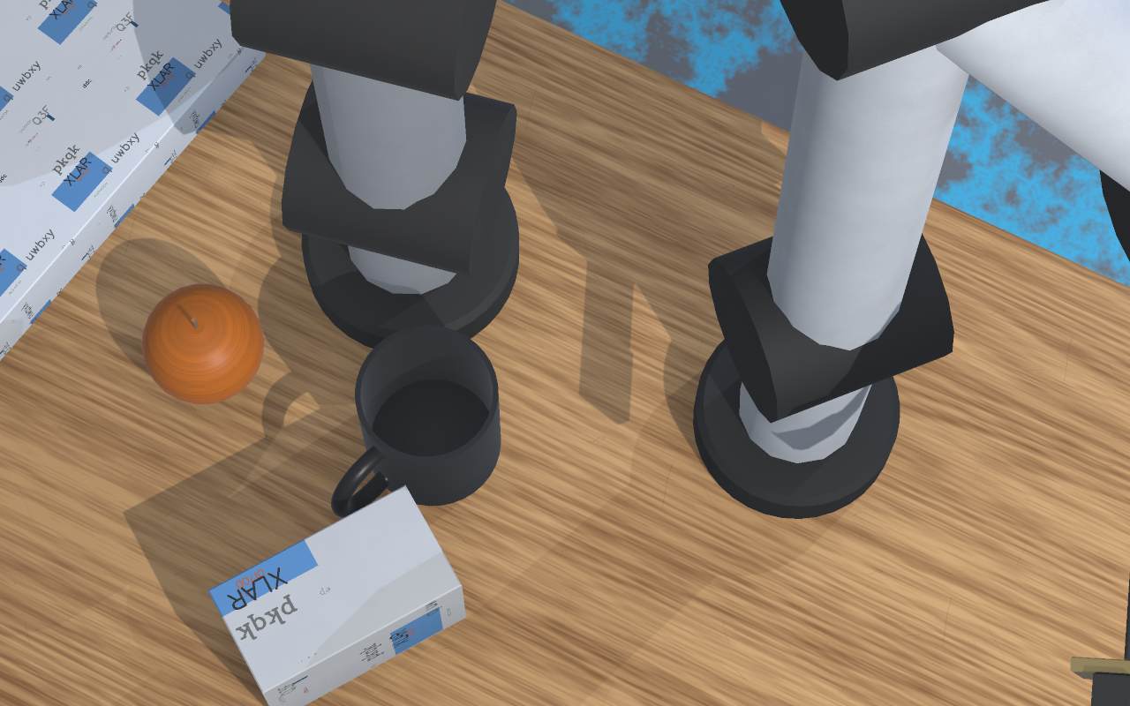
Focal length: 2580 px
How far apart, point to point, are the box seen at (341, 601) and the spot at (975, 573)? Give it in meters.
0.36
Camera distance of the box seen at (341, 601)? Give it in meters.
1.35
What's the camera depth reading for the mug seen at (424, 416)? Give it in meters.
1.46
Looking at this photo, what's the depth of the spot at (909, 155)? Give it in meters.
1.04
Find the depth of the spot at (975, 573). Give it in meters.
1.43
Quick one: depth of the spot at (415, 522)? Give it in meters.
1.36
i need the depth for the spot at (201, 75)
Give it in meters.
1.48
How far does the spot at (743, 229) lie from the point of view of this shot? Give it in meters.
1.50
